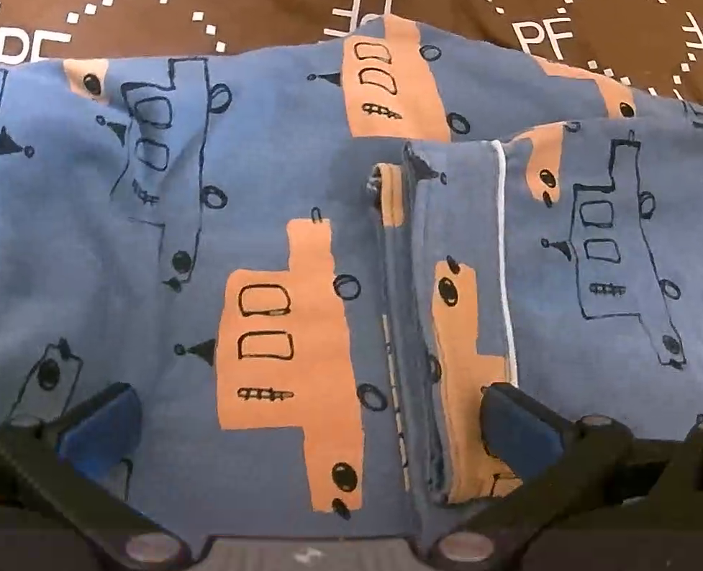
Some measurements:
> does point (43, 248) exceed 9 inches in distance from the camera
No.
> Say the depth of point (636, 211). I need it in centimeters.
19.4 centimeters.
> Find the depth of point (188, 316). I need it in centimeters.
16.2 centimeters.
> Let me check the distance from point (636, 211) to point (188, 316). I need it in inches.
6.9 inches.
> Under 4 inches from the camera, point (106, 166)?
No.
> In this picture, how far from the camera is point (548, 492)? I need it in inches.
2.9 inches.
